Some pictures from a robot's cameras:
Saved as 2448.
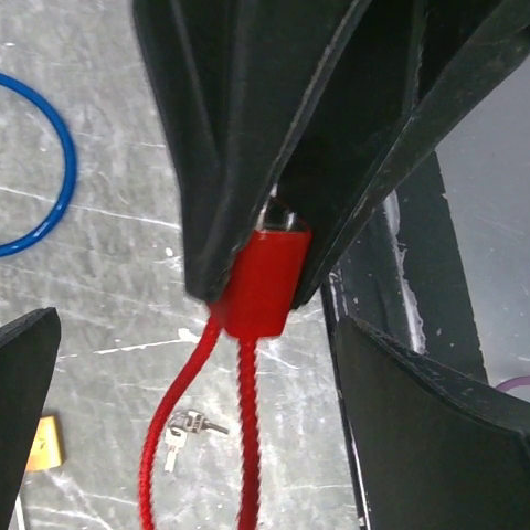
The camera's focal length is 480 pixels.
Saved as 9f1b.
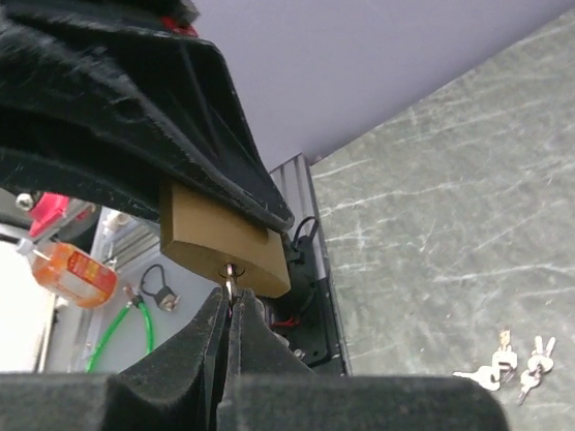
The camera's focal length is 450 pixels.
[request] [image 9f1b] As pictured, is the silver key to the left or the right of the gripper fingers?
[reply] Right
